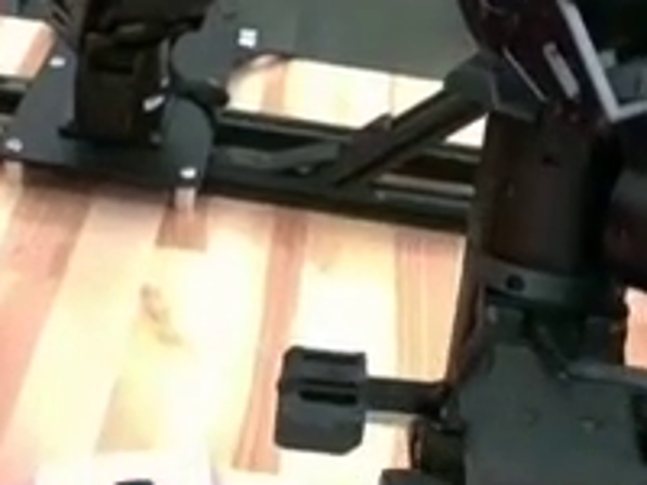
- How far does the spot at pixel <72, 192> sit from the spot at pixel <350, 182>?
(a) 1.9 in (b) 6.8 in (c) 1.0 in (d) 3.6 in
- (b) 6.8 in
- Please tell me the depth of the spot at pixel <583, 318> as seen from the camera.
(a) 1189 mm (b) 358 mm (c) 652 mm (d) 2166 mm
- (b) 358 mm
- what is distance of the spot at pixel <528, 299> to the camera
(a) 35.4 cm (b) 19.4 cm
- (a) 35.4 cm
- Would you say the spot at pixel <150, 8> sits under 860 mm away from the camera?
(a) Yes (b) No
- (a) Yes
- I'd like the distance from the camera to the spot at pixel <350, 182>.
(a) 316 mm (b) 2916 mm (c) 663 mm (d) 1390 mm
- (c) 663 mm
